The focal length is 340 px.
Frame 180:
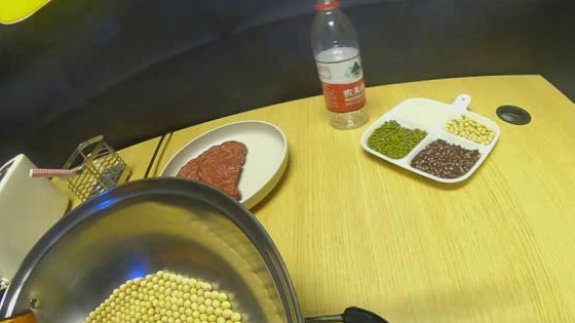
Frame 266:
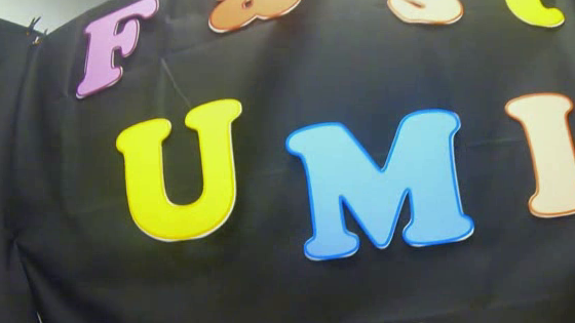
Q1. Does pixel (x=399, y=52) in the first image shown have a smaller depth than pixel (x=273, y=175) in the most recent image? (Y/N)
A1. Y

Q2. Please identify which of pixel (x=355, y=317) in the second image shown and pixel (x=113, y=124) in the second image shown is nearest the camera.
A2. pixel (x=355, y=317) in the second image shown

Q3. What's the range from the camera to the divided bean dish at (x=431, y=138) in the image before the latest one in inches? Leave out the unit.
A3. 15.7

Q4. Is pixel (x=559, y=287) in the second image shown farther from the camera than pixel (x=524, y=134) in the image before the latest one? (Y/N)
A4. Y

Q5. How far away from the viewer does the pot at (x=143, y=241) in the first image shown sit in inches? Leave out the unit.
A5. 9.3

